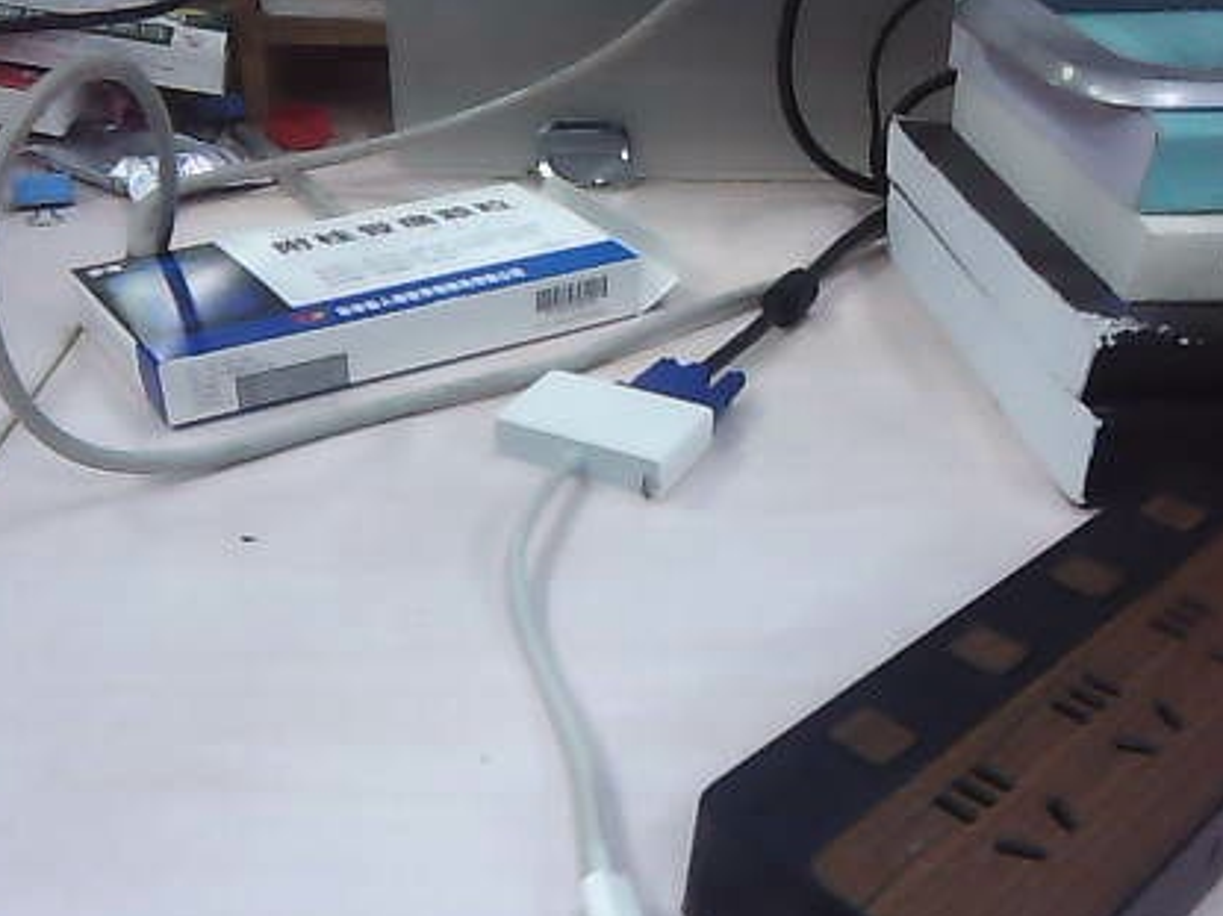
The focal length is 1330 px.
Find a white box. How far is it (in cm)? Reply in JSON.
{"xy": [313, 304], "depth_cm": 46.0}
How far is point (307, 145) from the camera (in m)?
0.666
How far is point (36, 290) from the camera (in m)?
0.526
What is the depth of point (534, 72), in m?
0.611
